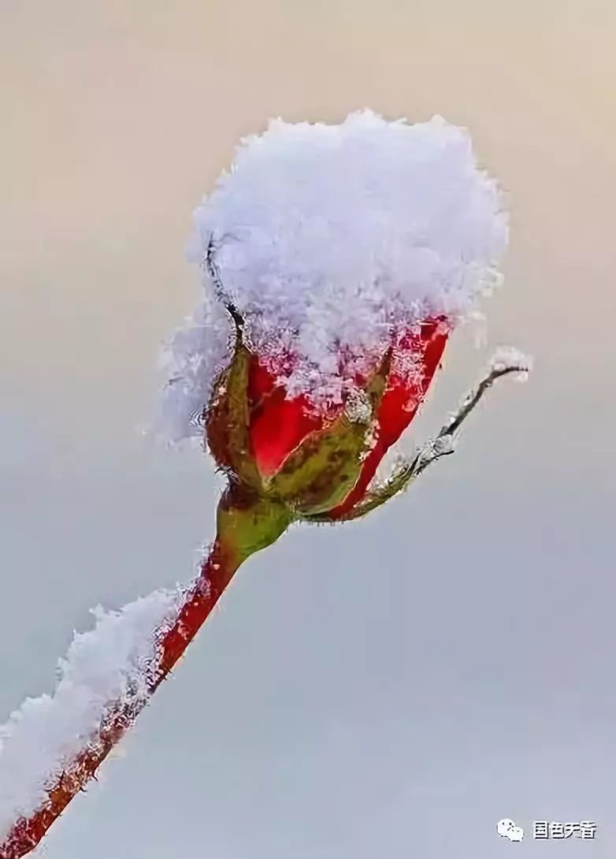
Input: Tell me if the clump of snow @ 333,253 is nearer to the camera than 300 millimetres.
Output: Yes
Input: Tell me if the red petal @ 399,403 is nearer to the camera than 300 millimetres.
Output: Yes
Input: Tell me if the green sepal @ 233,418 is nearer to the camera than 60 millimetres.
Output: No
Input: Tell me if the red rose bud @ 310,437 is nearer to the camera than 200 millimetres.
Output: Yes
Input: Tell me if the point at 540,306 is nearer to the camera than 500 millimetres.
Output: Yes
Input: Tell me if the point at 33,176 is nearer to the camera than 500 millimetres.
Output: Yes
